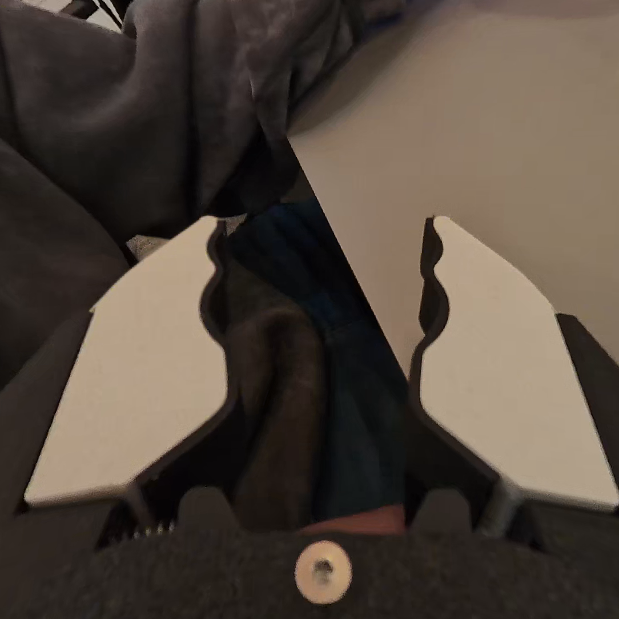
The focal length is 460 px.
pixel (12,232) distance to camera - 30 cm
range to pixel (145,71) - 32 cm
depth of pixel (497,204) - 20 cm
camera depth of pixel (524,435) - 7 cm
pixel (336,79) vs pixel (575,143) nearer - Pixel (575,143)
depth to pixel (225,48) - 32 cm
Euclidean pixel (12,232)–pixel (336,79) - 26 cm
